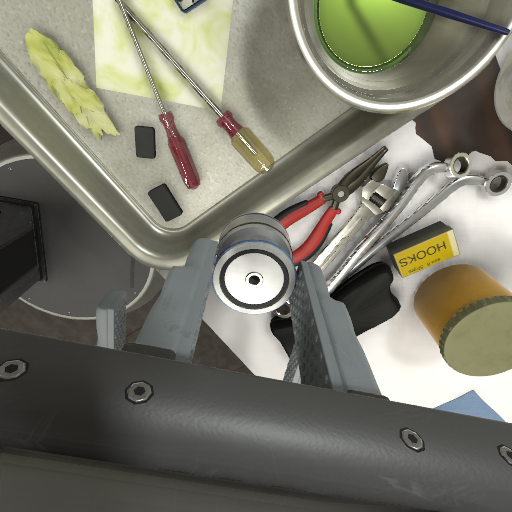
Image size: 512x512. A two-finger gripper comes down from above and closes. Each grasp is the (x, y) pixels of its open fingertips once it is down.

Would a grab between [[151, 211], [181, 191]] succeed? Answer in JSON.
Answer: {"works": true}

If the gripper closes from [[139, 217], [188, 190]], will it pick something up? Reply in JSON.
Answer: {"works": false, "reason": "blocked"}

